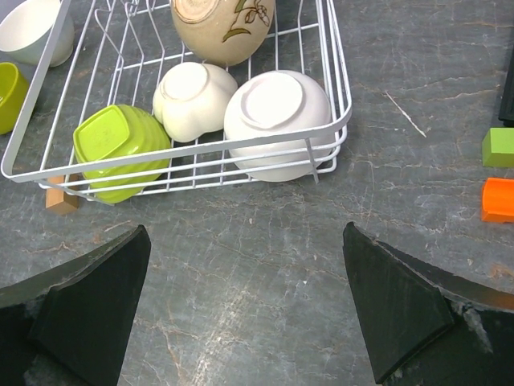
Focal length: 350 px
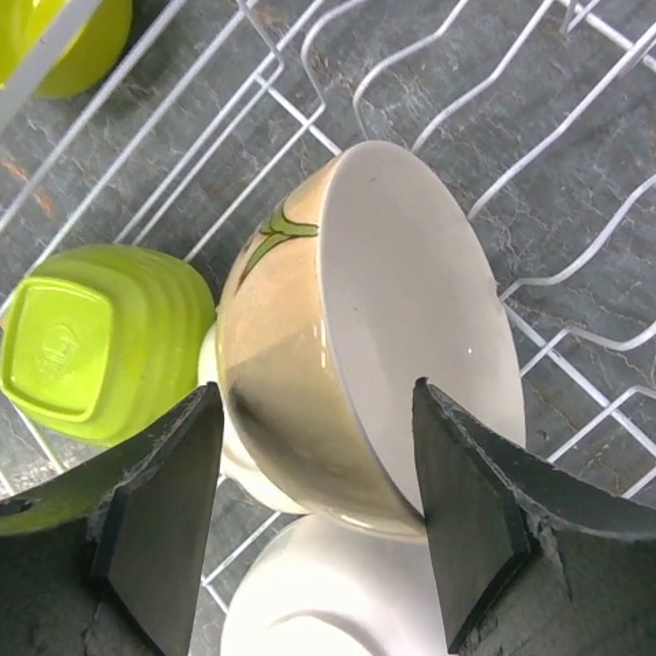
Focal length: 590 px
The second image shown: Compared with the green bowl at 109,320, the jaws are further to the right in the image.
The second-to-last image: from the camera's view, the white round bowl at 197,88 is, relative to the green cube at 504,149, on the left.
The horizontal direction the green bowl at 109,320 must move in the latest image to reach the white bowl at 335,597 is right.
